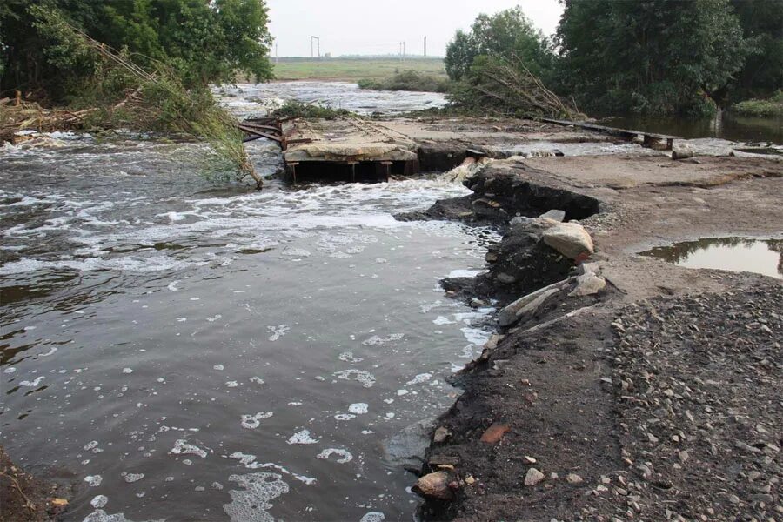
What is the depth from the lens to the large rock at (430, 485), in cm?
315.6
